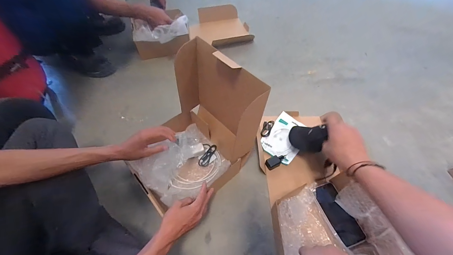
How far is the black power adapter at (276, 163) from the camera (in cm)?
66.8
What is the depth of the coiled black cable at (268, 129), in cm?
75.4
